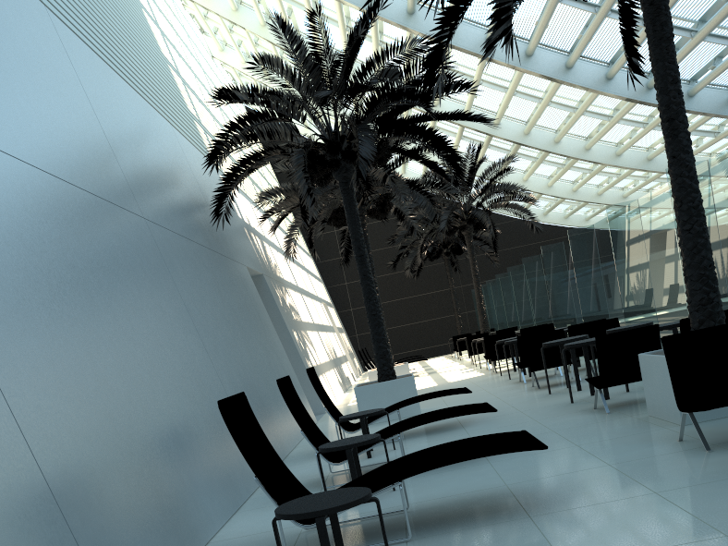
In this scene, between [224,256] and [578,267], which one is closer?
[224,256]

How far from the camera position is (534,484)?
5.99 meters

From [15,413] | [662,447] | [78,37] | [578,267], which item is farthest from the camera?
[578,267]

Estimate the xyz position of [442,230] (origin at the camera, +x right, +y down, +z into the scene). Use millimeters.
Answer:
(2561, -1315, 26908)

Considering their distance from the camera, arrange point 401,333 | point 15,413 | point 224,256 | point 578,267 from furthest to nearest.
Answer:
point 401,333, point 578,267, point 224,256, point 15,413

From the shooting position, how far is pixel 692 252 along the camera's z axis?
781cm

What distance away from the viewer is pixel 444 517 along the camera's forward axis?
5492 millimetres

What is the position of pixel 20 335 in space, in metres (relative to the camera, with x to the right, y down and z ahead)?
(-2.07, 0.38, 4.89)

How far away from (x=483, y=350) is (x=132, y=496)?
20434 millimetres

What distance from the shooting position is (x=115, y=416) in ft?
18.7

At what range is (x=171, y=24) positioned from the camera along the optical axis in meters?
22.9

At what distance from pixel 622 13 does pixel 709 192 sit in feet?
7.68

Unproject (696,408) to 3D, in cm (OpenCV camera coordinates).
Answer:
(266, 107, 636)

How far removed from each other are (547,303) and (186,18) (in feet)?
51.4

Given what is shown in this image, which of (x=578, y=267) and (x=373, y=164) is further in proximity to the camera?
(x=578, y=267)

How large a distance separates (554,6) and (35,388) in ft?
48.4

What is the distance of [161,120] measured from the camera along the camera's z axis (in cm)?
1388

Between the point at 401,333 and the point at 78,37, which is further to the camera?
the point at 401,333

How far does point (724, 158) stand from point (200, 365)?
6446mm

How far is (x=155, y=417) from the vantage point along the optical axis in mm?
6511

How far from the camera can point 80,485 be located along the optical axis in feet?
15.2

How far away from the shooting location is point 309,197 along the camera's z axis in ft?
39.2

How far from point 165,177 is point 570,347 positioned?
241 inches
